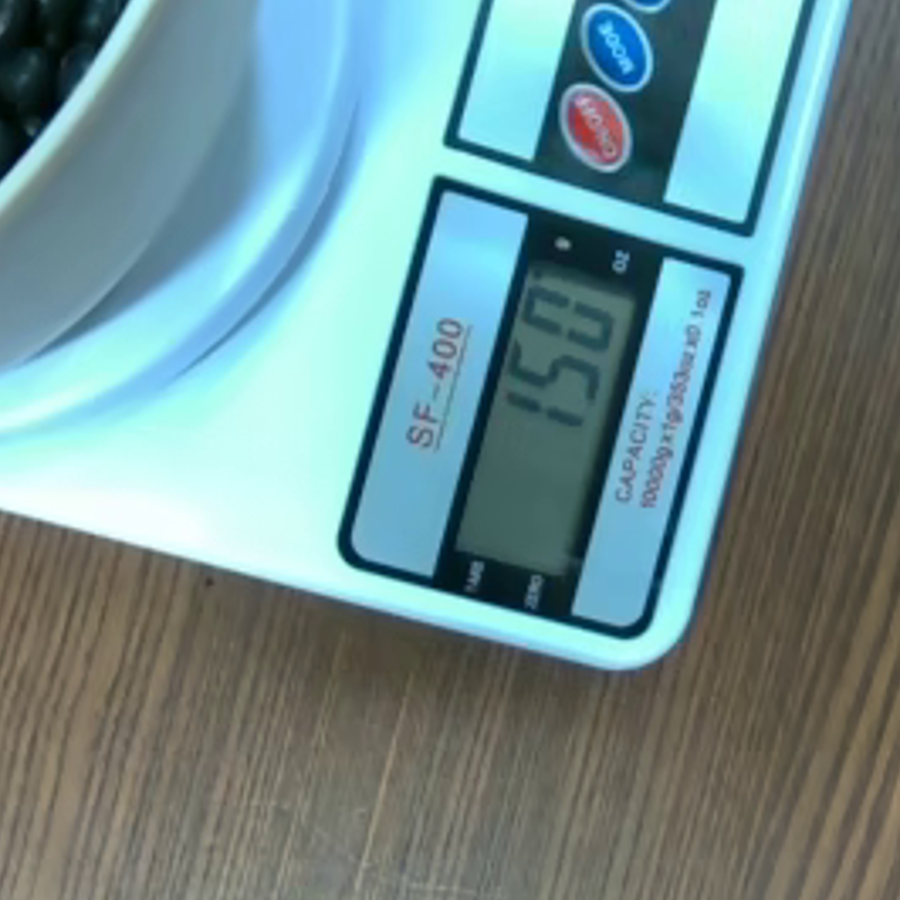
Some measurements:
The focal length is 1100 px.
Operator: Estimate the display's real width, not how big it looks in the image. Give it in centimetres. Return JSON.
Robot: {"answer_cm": 2}
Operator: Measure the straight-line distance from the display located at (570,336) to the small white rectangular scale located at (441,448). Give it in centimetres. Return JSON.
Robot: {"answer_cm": 3}
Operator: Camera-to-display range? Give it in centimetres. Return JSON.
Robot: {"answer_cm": 19}
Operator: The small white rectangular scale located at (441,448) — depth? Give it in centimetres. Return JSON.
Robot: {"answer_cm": 19}
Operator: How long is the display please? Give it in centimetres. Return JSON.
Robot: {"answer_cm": 5}
